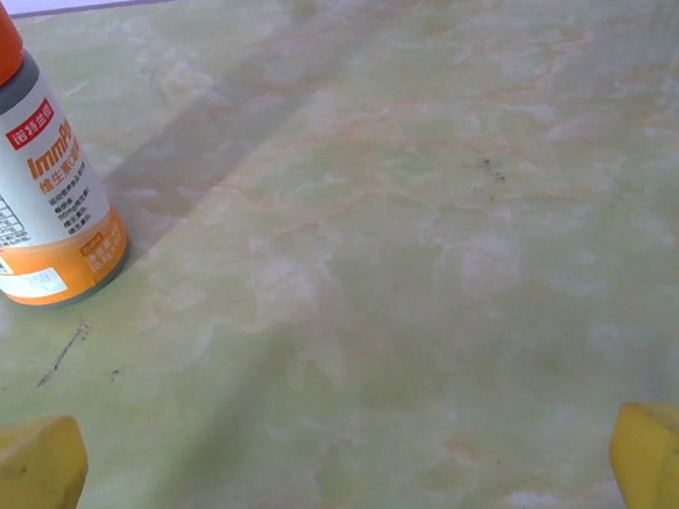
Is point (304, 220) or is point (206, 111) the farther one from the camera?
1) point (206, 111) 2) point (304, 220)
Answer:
1)
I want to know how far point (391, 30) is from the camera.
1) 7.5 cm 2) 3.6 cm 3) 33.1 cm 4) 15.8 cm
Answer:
3)
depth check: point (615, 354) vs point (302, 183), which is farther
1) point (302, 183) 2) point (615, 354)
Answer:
1)
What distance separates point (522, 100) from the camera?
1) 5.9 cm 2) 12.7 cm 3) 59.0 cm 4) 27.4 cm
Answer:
4)
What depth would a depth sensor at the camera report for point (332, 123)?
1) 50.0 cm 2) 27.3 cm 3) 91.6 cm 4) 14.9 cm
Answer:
2)
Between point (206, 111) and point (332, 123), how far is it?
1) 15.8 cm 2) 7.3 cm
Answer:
2)
